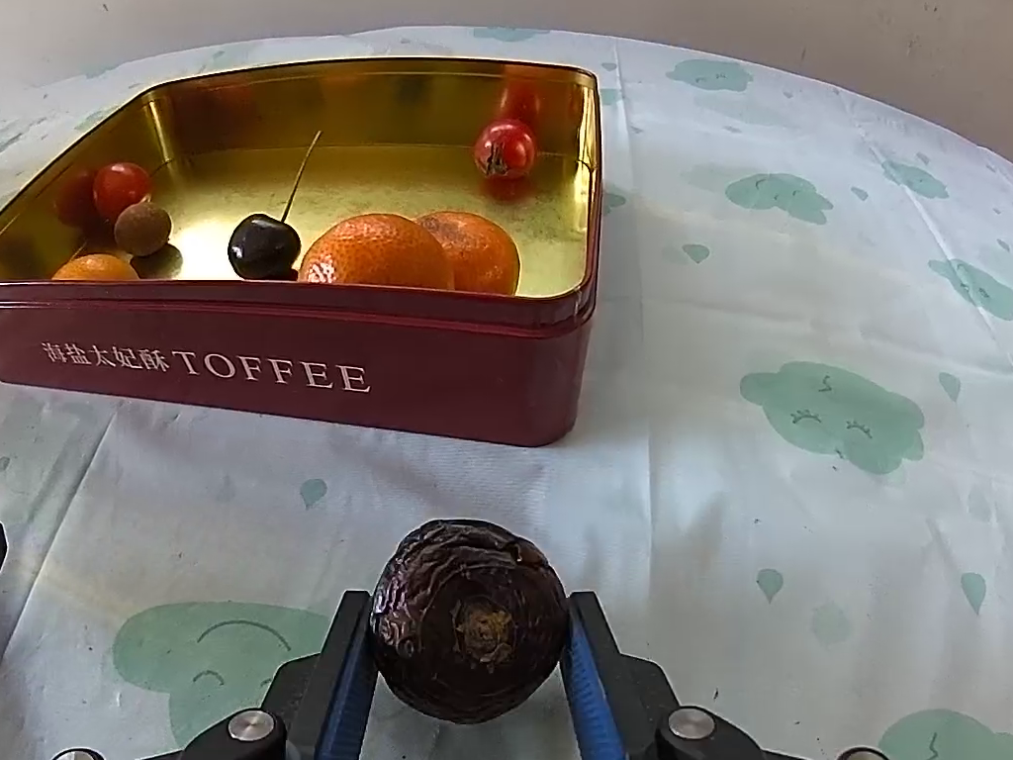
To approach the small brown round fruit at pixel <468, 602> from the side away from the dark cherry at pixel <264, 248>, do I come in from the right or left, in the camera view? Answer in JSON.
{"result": "right"}

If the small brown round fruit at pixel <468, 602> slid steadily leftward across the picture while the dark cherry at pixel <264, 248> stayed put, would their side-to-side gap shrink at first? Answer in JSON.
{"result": "yes"}

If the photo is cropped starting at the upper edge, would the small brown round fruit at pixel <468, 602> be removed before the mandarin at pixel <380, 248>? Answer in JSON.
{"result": "no"}

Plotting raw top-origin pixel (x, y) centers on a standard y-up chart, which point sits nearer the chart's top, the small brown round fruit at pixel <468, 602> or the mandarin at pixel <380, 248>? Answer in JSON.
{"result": "the small brown round fruit"}

